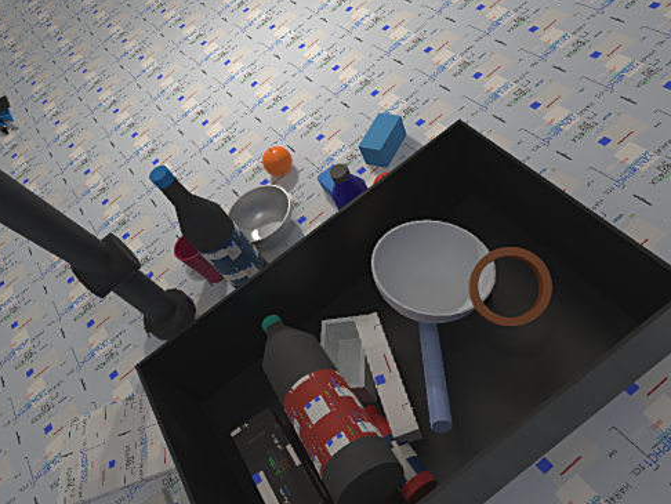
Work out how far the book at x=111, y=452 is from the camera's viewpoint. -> 91cm
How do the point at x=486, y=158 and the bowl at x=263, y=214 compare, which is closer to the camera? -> the point at x=486, y=158
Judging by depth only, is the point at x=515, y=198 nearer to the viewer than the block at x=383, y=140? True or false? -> true
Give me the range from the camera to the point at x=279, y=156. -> 112cm
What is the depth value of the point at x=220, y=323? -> 83cm
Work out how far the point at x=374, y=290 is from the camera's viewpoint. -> 93cm
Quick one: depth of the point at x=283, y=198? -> 108cm
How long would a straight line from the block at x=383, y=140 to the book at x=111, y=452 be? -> 72cm
